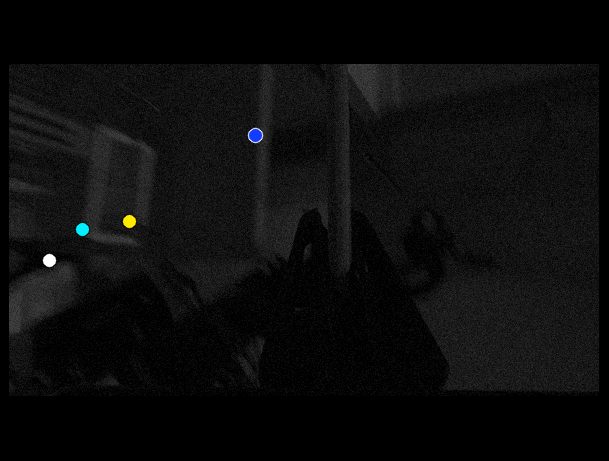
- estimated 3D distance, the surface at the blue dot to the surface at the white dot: 0.58 m
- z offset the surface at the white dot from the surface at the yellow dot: 0.18 m
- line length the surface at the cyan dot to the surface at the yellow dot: 0.06 m
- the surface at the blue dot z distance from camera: 0.42 m
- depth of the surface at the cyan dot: 0.43 m
